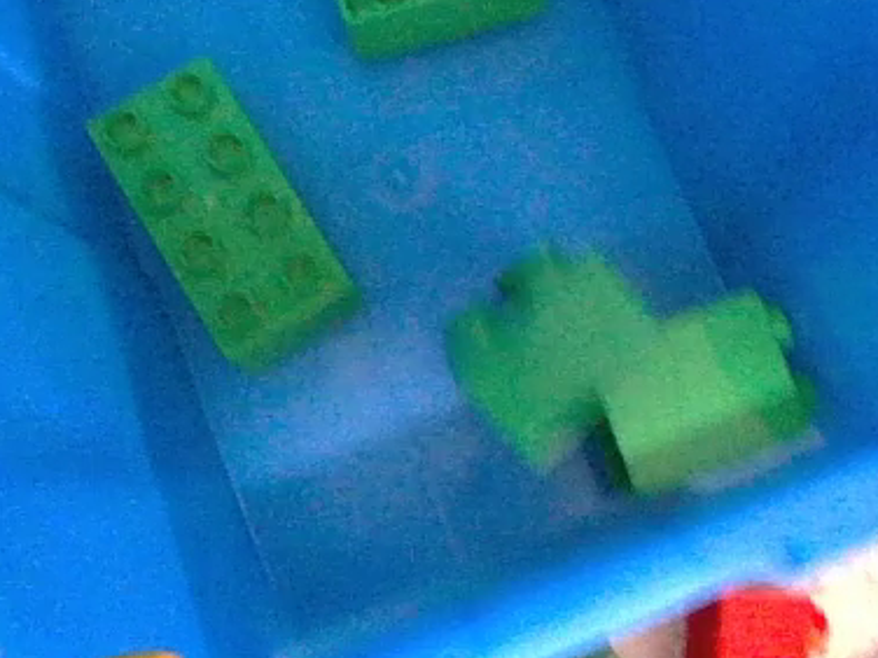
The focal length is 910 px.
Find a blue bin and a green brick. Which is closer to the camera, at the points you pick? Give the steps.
Blue bin: pixel (827, 73), depth ≈ 14.0 cm
Green brick: pixel (206, 187), depth ≈ 19.7 cm
Depths: 14.0 < 19.7
Closer: blue bin
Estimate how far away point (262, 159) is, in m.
0.199
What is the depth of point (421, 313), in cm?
21.4
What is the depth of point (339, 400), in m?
0.211
